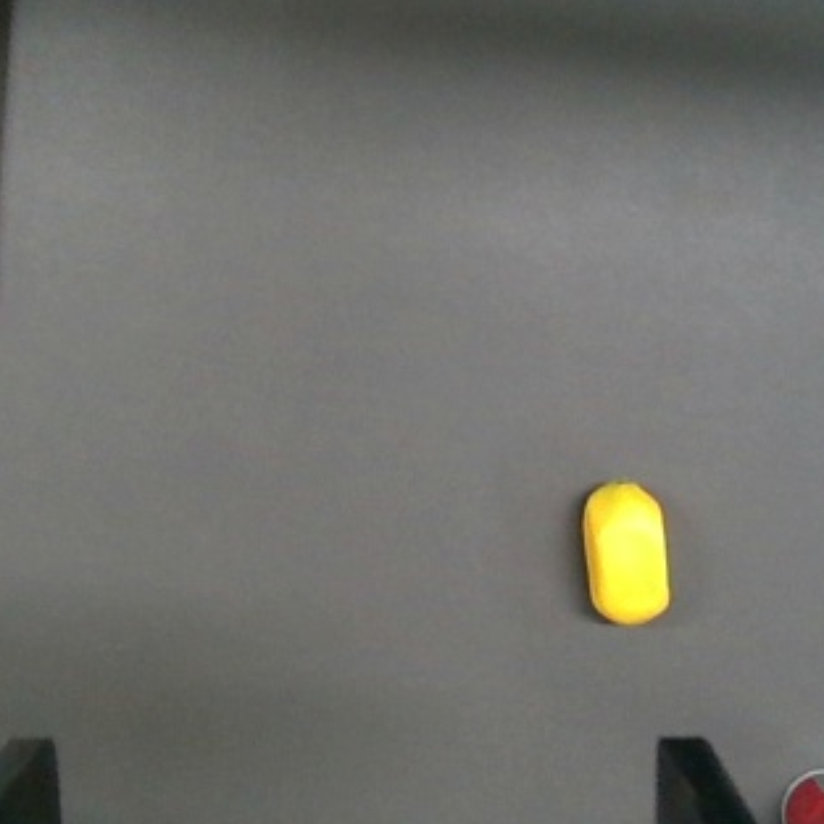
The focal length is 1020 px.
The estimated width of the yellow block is 4.2 cm.
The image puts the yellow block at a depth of 56.7 cm.
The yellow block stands 4.8 cm high.
